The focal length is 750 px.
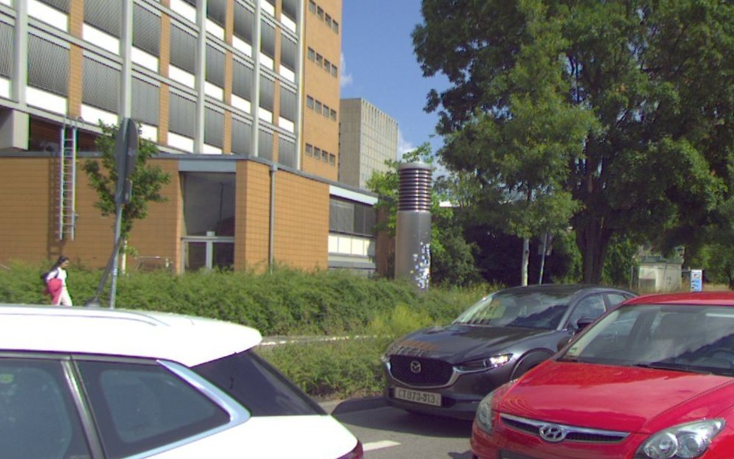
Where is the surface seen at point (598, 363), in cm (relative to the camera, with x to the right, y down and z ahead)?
(157, 88, 500)

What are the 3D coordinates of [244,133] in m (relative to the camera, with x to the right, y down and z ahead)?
(-7.98, -6.01, 49.55)

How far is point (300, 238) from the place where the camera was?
28165 millimetres

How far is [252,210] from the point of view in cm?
2506

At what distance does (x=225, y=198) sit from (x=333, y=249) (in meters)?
5.23

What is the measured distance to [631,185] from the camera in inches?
1253

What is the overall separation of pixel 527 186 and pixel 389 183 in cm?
1171

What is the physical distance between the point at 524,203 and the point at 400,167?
23.6ft

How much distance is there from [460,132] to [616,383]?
9.00 m

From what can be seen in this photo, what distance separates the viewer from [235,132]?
48.4 m

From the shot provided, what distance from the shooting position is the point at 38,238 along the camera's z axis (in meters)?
26.4

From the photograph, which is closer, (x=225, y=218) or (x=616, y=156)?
(x=225, y=218)

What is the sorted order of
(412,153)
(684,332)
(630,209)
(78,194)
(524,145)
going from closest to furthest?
(684,332) → (524,145) → (412,153) → (78,194) → (630,209)

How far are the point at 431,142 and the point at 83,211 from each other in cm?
1224

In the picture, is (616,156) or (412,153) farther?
(616,156)

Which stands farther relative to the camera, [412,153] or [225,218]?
[225,218]

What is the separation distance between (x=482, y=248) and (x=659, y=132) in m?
15.2

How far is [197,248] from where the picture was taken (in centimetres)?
2667

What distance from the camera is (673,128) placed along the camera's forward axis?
98.9 ft

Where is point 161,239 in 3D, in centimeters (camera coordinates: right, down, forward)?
(-696, 34, 2532)

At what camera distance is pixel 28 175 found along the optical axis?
26594mm

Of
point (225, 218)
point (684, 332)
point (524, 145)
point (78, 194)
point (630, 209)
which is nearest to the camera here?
point (684, 332)

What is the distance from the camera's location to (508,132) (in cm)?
1345
